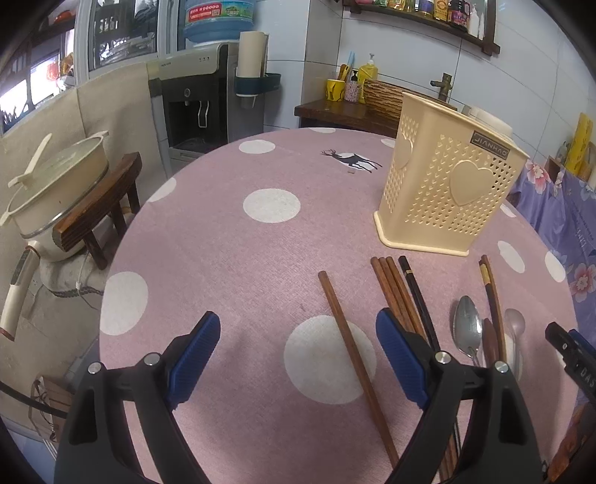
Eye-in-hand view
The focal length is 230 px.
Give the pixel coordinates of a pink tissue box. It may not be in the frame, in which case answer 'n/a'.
n/a
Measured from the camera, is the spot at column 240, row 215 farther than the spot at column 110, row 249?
No
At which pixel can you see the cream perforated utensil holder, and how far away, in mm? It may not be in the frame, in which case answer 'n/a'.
column 447, row 190, 177mm
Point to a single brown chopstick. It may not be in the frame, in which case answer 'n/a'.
column 354, row 357
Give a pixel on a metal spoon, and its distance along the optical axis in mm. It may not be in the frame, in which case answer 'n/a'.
column 466, row 331, 155mm
